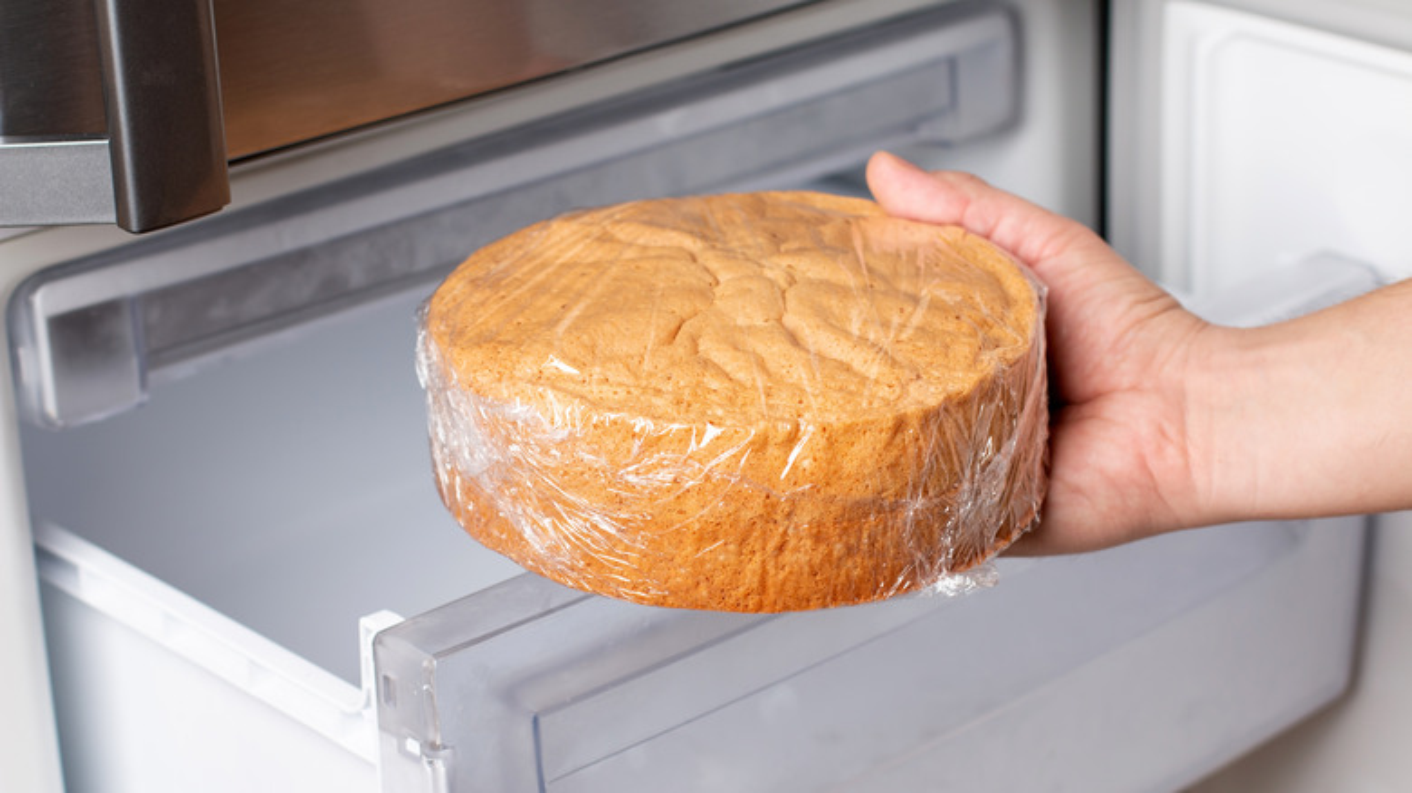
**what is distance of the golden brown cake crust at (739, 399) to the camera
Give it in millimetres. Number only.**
724

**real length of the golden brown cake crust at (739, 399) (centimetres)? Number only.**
20.0

